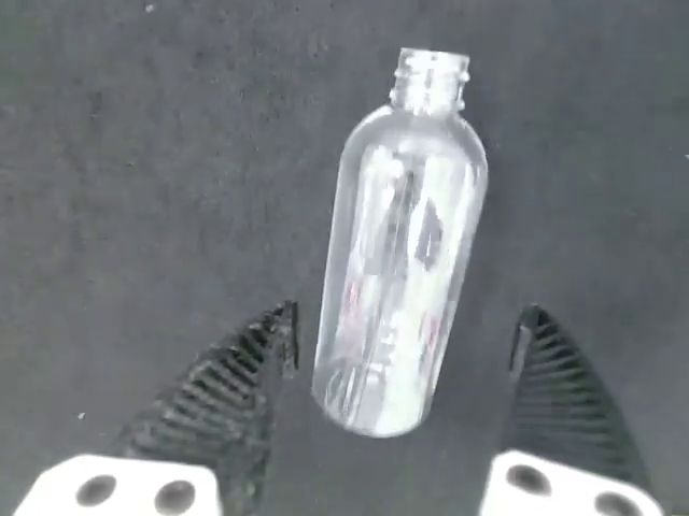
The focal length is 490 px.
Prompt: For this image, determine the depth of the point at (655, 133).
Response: 6.1 in.

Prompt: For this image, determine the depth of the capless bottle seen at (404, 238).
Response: 5.4 in.

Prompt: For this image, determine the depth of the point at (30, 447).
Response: 8.5 in.

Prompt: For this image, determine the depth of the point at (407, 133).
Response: 5.1 in.

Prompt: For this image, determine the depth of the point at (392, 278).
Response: 5.6 in.

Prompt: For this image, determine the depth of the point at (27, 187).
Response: 6.5 in.

